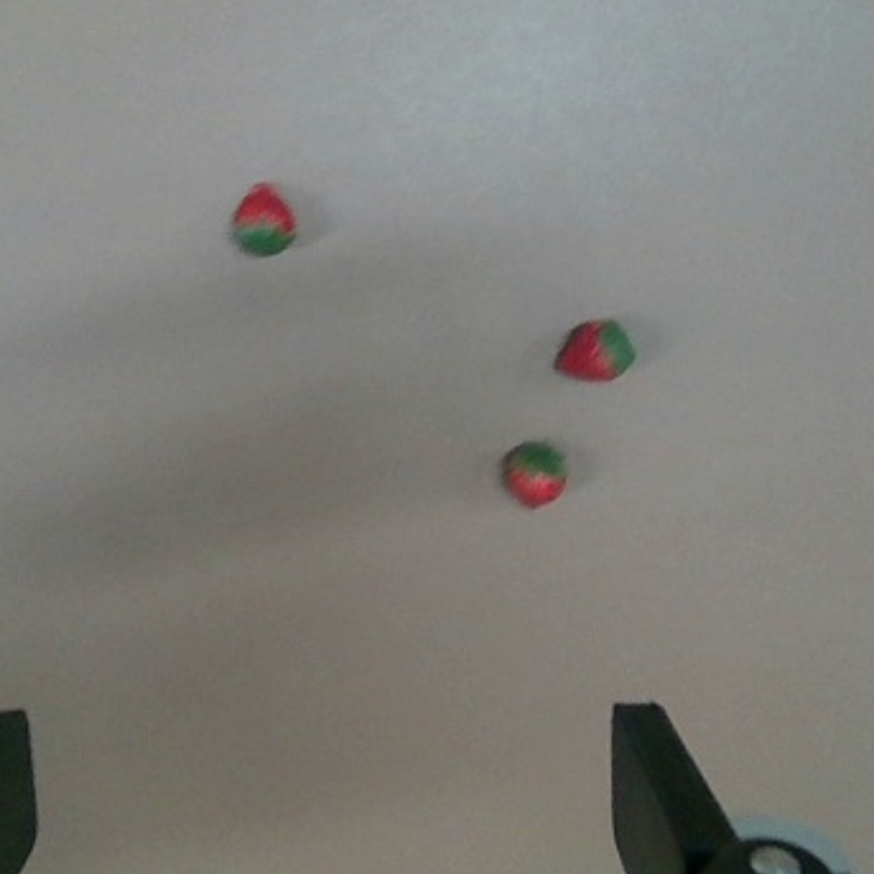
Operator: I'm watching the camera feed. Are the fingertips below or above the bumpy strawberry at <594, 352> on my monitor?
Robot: The fingertips appear below the bumpy strawberry at <594, 352> in the 2D image.
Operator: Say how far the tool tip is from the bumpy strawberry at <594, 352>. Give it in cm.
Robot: I'd put it at 37.2 cm.
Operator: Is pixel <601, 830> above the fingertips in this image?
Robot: No.
